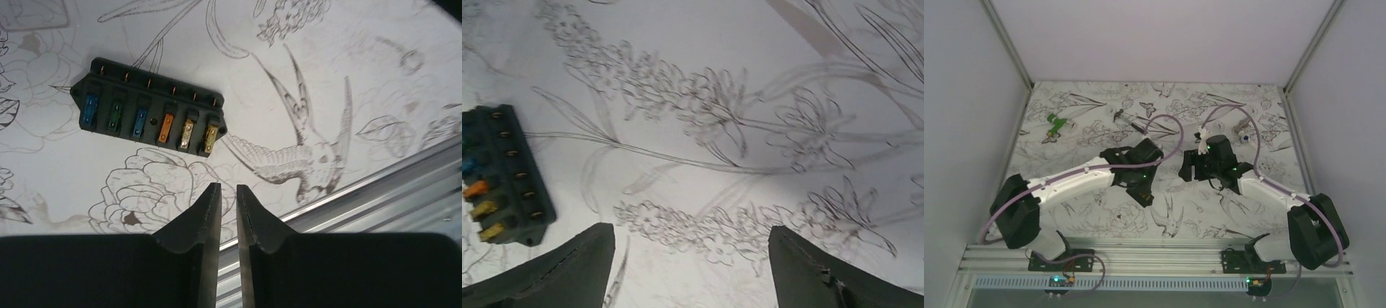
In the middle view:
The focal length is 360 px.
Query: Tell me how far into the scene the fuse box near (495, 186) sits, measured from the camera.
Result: around 23.9 cm
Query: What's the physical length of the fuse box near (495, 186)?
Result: around 10.3 cm
